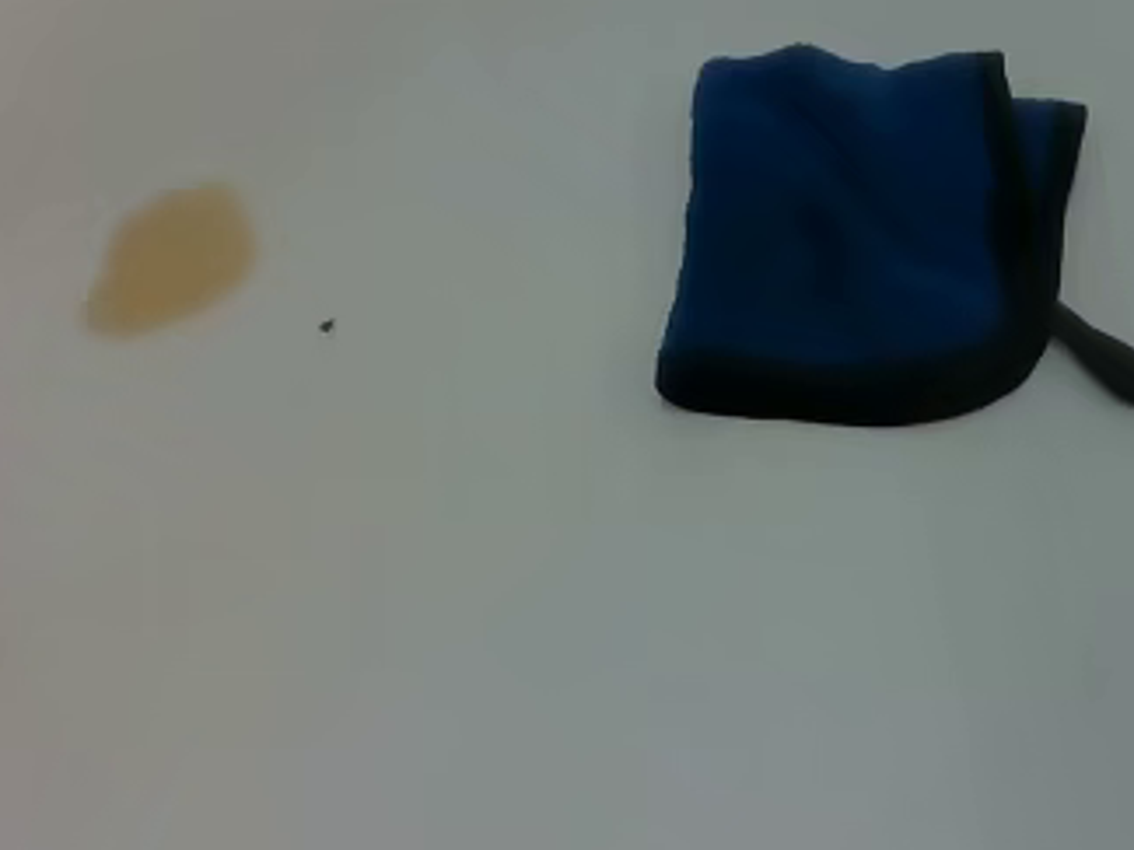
How wide must the gripper open to fit around the stain at (x=183, y=250) in cm?

5.0 centimeters

depth of the blue rag
[cm]

59.1 centimeters

depth of the stain at (x=183, y=250)
[cm]

61.5 centimeters

